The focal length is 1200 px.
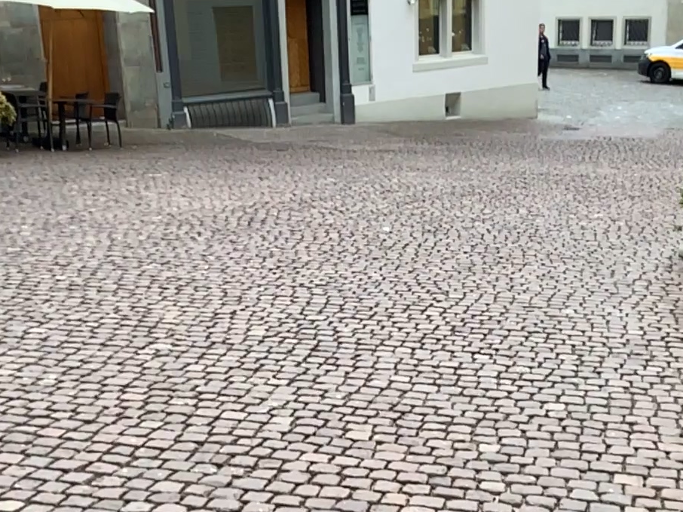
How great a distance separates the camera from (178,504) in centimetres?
392

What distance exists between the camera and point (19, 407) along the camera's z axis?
4991 mm

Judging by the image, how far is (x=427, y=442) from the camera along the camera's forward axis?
15.3 ft

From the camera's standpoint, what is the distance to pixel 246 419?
4.92 meters

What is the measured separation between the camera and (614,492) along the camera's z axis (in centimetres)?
410
